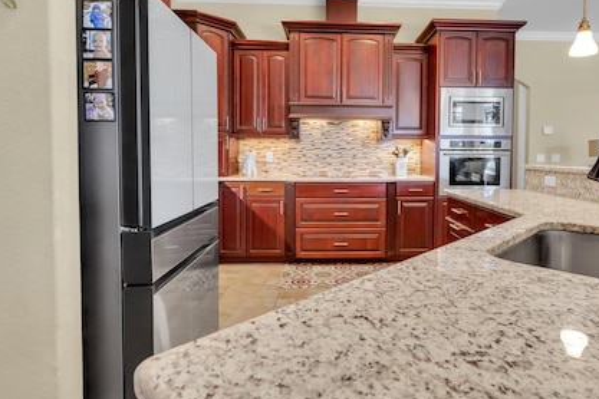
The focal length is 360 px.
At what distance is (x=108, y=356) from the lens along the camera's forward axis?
150 cm

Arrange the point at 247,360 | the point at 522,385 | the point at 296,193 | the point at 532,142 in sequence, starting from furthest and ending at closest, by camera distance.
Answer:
the point at 532,142 > the point at 296,193 > the point at 247,360 > the point at 522,385

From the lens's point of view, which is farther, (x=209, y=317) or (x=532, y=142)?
(x=532, y=142)

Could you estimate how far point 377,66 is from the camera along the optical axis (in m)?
3.39

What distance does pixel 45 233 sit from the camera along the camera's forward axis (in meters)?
1.28

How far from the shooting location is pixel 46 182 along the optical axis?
49.3 inches

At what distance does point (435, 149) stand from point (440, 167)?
173 millimetres

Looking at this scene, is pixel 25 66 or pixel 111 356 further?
pixel 111 356

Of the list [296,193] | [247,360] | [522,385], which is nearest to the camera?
[522,385]

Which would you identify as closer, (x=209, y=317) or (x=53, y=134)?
(x=53, y=134)

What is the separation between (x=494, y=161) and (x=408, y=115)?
38.2 inches

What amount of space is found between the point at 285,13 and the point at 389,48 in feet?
4.16

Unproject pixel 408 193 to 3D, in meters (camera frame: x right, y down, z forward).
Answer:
(1.09, -0.08, 3.39)

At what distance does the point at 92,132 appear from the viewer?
137 centimetres

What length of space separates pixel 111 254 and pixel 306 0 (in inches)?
133

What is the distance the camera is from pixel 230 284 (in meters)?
3.18

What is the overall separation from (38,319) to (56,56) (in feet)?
2.80

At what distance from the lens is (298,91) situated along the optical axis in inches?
137

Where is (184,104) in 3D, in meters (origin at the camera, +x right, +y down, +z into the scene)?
(-0.49, -0.43, 1.61)

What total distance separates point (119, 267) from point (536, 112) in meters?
5.32

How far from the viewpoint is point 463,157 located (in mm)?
3265

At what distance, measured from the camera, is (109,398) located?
60.1 inches

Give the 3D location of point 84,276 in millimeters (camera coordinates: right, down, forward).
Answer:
(-773, 267, 1453)
